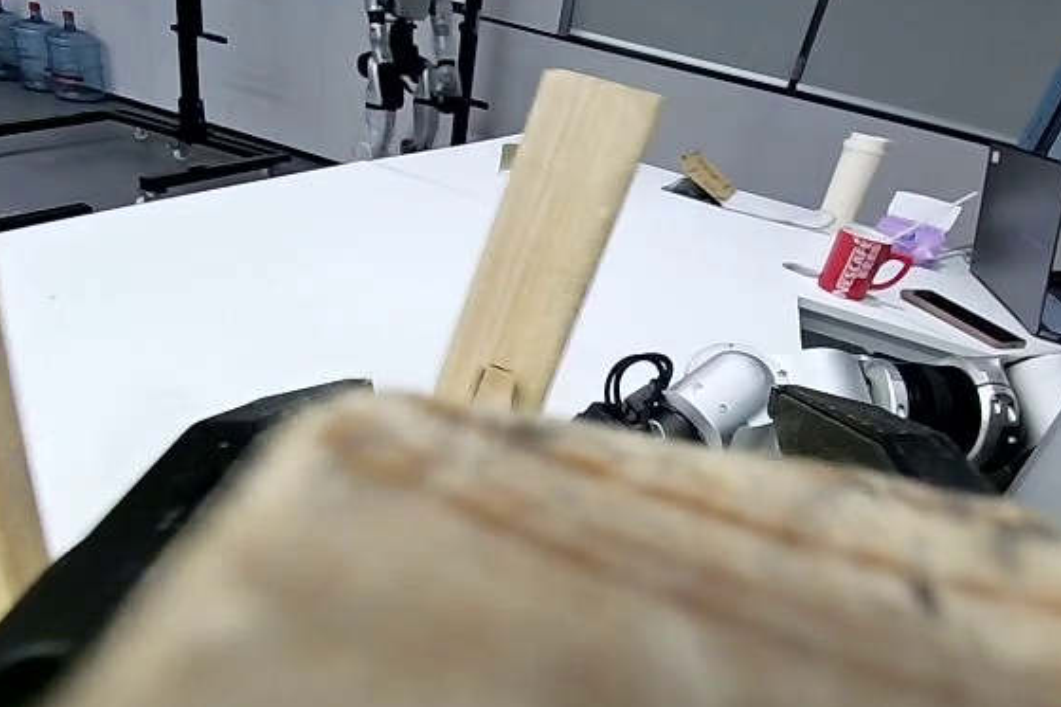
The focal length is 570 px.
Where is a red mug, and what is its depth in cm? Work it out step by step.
Location: (861, 251)
Edges: (831, 253), (899, 280)
Span in pixels = √((899 - 831)² + (280 - 253)²) = 73 px
True span ≈ 10.8 cm
Depth = focal length · true span / span in pixels = 570 · 10.8 / 73 = 84.3 cm
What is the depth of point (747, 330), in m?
0.657
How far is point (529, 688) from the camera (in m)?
0.044
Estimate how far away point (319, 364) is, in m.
0.425
